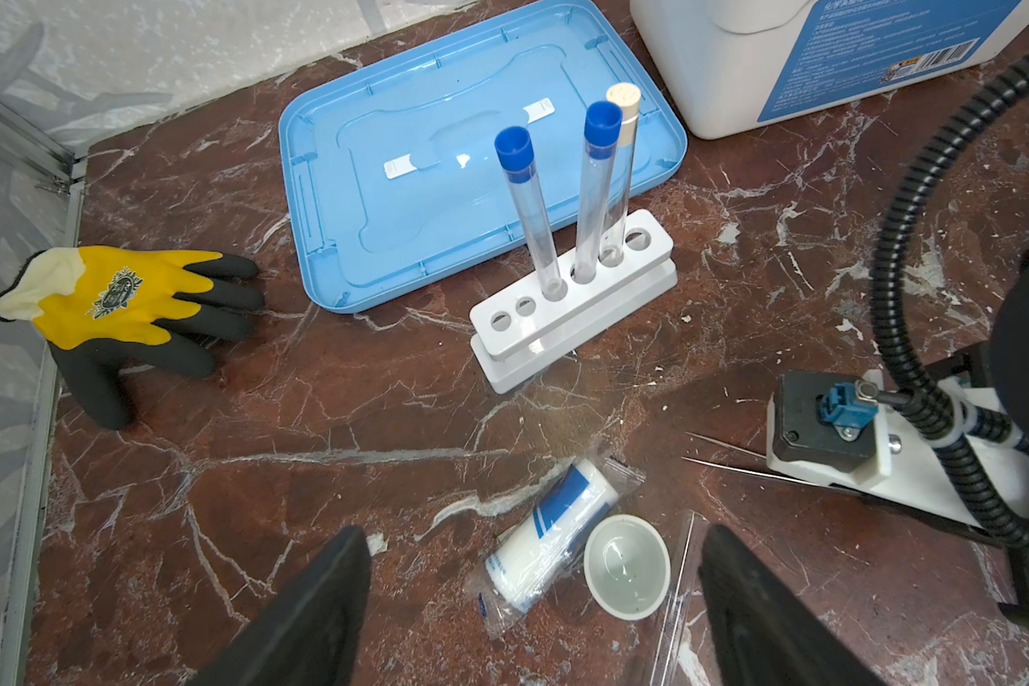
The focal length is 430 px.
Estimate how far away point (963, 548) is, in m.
0.246
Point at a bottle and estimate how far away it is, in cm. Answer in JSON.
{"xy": [555, 523], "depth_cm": 24.5}
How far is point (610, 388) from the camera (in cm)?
30.4
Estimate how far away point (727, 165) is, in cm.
36.7
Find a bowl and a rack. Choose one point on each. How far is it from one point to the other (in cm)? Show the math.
Bowl: at (627, 566), depth ≈ 23.5 cm
Rack: at (574, 316), depth ≈ 28.6 cm
Difference across the image ≈ 12.9 cm
Depth difference = 28.6 − 23.5 = 5.1 cm
Total distance = √(difference across the image² + depth difference²) = √(12.9² + 5.1²) = 13.9 cm
